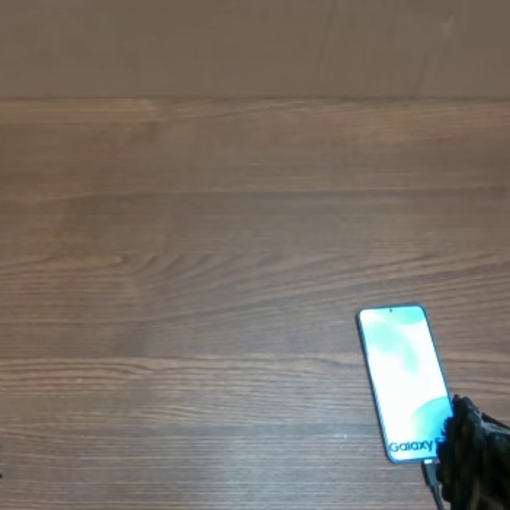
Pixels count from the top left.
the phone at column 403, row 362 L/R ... Right.
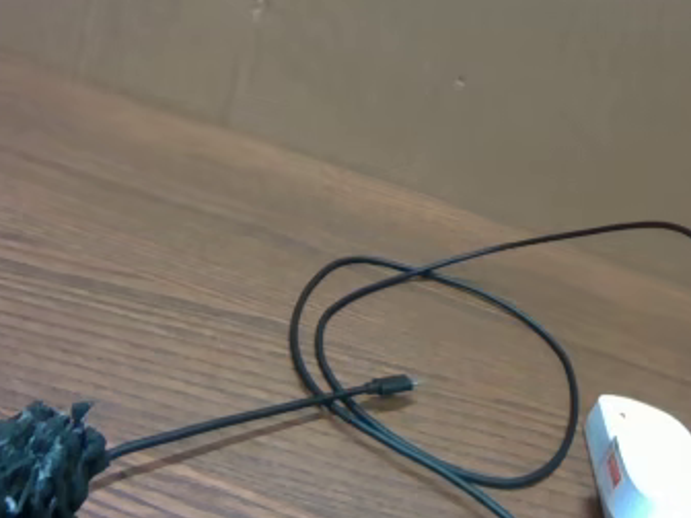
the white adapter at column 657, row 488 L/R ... Right.
